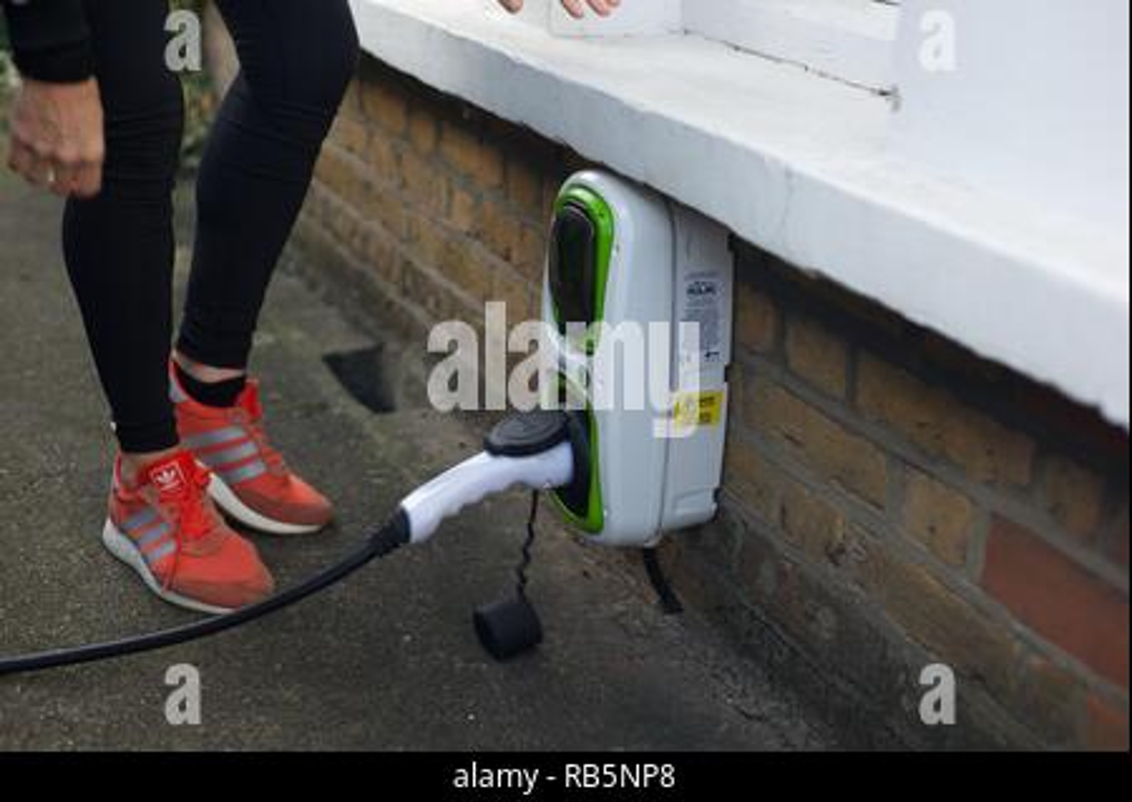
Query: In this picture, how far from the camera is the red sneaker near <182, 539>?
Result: 277.4 cm
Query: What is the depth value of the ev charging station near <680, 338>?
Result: 258.0 cm
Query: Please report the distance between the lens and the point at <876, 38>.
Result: 262.7 cm
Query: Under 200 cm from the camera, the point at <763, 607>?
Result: no
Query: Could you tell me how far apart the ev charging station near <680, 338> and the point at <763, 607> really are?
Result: 35.4 cm
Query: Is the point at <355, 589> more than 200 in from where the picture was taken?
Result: no
